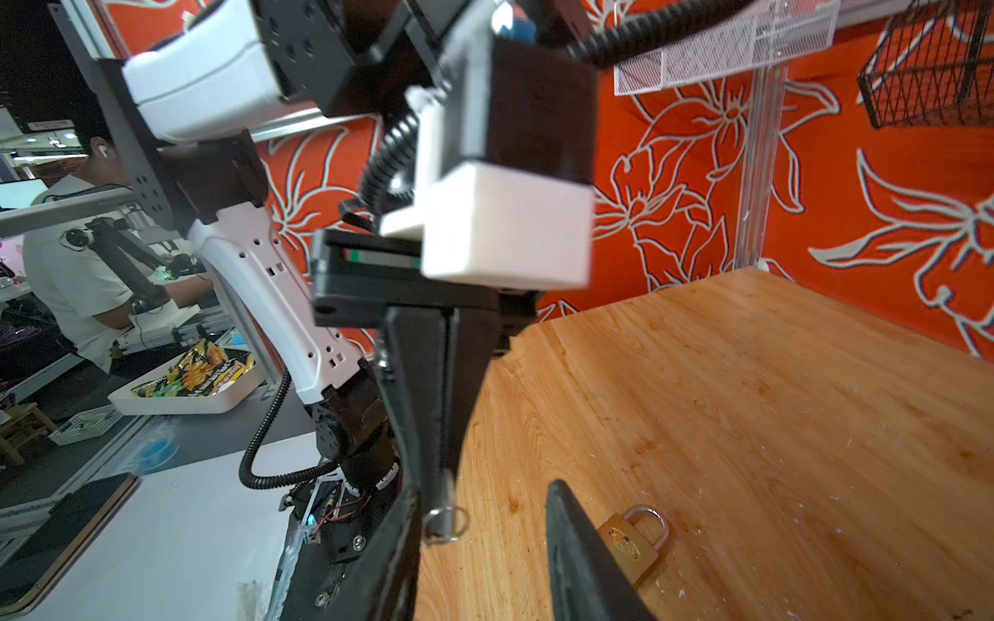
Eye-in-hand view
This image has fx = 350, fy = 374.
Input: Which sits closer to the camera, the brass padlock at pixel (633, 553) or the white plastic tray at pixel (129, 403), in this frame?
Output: The brass padlock
